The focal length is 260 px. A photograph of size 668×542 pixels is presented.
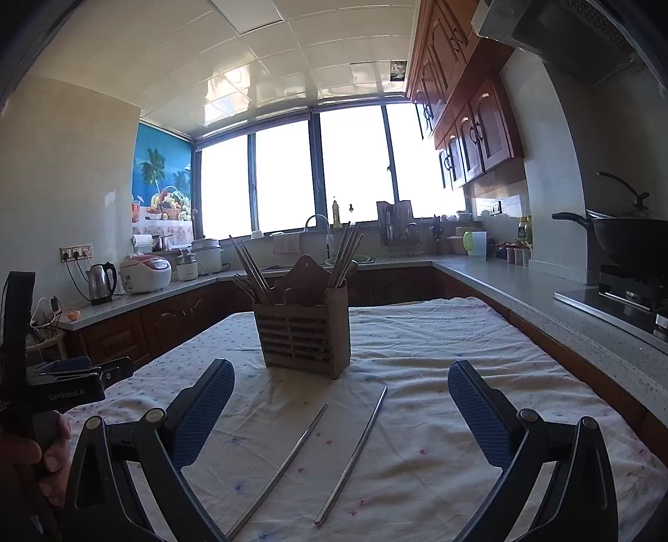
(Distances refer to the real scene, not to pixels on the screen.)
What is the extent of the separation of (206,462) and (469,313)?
626 millimetres

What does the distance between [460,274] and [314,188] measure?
1.672 metres

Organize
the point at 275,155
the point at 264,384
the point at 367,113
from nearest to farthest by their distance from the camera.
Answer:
1. the point at 264,384
2. the point at 367,113
3. the point at 275,155

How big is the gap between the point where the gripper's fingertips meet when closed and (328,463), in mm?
154

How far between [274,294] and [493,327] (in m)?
0.454

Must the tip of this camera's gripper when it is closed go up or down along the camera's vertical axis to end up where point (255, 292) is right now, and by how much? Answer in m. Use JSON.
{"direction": "up", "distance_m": 0.026}

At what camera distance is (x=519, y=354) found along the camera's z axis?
348 mm

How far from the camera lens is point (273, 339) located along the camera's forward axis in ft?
1.356

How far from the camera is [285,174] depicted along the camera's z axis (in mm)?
2223

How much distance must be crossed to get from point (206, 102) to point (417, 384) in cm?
245.9

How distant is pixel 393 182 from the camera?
6.809 ft

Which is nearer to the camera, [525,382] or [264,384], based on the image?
[525,382]

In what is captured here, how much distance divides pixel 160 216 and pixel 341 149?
1752mm

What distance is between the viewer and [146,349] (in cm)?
98.6

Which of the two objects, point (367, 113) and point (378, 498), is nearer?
point (378, 498)

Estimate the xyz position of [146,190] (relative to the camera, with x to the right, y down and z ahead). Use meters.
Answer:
(-1.635, -0.813, 1.617)

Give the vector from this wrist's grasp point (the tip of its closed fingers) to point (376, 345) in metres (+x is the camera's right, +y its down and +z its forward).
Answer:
(0.070, 0.078, 0.355)

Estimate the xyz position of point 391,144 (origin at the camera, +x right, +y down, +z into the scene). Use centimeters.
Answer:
(46.4, -126.4, 201.7)

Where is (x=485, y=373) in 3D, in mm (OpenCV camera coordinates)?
(214, 128, 318)

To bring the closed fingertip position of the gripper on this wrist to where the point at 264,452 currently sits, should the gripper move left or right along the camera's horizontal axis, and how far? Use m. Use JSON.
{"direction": "left", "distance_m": 0.080}

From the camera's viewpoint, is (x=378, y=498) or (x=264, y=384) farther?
(x=264, y=384)

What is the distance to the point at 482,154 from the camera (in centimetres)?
101.6

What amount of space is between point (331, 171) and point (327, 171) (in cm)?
3.8

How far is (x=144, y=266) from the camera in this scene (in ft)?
3.649

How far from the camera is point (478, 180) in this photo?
127.6cm

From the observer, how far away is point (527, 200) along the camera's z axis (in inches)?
42.28

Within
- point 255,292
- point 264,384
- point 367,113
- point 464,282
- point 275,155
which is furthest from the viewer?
point 275,155
